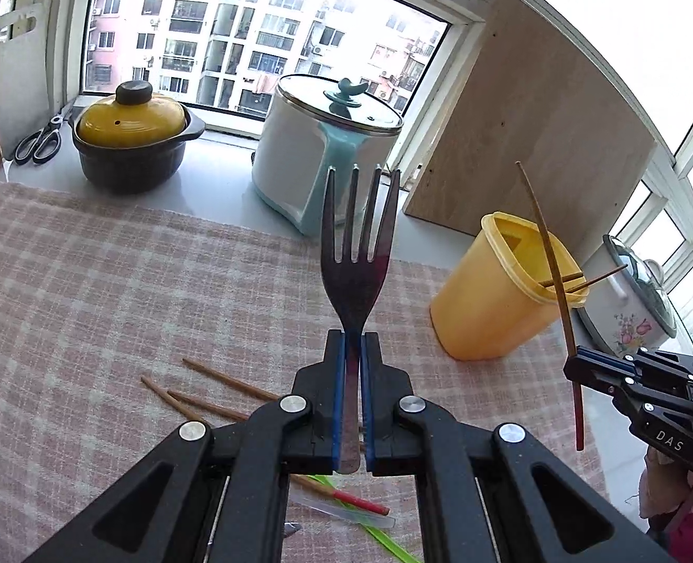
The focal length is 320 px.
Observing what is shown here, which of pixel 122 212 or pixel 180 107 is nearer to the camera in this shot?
pixel 122 212

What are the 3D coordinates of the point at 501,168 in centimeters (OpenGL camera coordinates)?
(26.2, 18.7, -47.4)

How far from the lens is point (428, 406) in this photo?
8.0cm

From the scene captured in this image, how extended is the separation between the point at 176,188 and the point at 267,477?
40.2 centimetres

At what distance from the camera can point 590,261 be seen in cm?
52.6

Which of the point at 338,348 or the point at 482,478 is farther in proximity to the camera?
the point at 338,348

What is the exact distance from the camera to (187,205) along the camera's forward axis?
35.2 cm

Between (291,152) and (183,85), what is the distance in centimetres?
31.9

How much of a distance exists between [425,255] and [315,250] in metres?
0.17

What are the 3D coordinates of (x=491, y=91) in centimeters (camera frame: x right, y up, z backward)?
(21.8, 28.1, -38.7)

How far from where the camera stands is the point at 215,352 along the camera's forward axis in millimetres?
256

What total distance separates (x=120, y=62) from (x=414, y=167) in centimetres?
58.3

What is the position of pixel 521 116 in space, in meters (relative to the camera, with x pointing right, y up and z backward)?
(0.281, 0.260, -0.412)

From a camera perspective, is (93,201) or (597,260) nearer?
(93,201)

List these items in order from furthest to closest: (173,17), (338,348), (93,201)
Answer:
(173,17) > (93,201) > (338,348)

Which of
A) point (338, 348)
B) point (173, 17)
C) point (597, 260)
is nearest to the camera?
point (338, 348)

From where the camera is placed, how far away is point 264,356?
0.27 m

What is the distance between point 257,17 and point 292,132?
273 mm

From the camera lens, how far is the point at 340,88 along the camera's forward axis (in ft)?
1.12

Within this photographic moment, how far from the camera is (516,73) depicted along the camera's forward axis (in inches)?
14.37

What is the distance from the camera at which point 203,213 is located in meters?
0.35

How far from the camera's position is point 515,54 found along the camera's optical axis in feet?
1.13

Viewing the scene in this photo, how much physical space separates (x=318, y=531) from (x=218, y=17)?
0.66m
